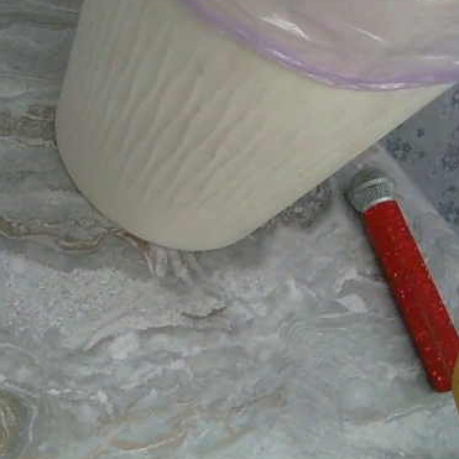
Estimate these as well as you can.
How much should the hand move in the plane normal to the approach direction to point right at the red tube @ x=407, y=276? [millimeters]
right 195 and down 209
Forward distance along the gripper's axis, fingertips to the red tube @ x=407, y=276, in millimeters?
324
